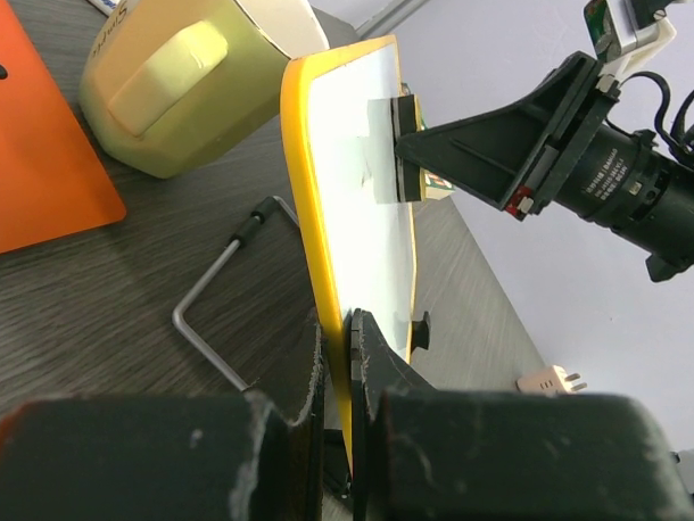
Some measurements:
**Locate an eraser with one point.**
(407, 114)

